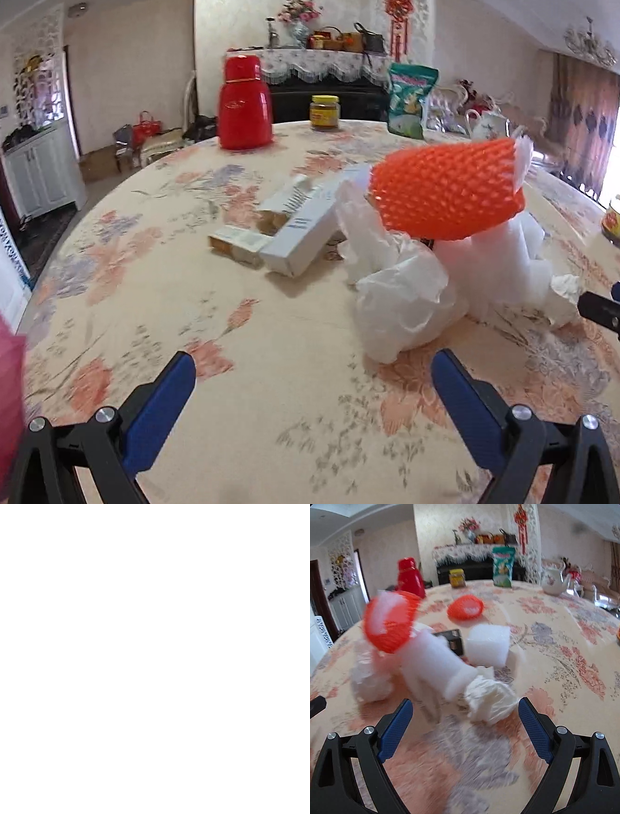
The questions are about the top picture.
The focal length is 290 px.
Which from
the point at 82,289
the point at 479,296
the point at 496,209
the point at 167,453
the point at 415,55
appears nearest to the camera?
the point at 167,453

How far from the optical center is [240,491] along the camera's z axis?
11.1 centimetres

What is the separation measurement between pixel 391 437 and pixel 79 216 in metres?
3.16

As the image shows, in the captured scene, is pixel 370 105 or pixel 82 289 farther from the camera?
pixel 370 105

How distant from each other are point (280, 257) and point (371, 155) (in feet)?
1.51

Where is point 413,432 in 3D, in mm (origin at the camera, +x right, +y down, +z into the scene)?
(63, 107, 139)

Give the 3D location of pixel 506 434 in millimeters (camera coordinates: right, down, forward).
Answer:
(57, 51, 55)

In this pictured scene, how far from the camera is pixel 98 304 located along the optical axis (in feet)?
0.73

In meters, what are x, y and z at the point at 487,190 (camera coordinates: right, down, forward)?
(0.111, -0.041, 0.154)

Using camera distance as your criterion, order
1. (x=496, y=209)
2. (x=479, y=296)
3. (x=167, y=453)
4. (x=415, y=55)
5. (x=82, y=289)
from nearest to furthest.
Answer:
(x=167, y=453) < (x=496, y=209) < (x=479, y=296) < (x=82, y=289) < (x=415, y=55)

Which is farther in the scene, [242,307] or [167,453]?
[242,307]

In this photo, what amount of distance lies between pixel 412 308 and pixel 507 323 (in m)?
0.13

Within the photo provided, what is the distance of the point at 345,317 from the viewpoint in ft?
0.72

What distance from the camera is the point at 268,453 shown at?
0.13 m

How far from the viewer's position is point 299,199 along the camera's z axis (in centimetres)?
30.5

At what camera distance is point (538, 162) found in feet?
9.80

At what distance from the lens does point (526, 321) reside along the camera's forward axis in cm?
20.8

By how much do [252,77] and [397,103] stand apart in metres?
0.45

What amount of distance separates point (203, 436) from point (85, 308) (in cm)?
18.8

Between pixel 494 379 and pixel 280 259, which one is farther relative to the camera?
pixel 280 259

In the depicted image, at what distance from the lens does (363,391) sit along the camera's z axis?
165mm

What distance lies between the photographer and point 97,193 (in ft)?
8.67

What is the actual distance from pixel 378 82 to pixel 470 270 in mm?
2854
